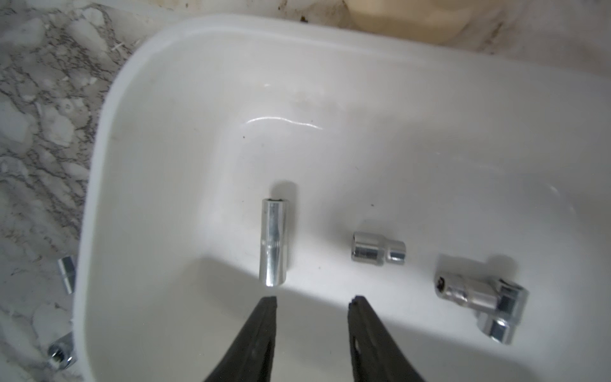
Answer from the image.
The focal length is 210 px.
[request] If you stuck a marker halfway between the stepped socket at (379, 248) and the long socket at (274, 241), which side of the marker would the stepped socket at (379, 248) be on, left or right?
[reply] Right
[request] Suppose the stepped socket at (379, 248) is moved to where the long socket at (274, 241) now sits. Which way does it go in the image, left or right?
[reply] Left
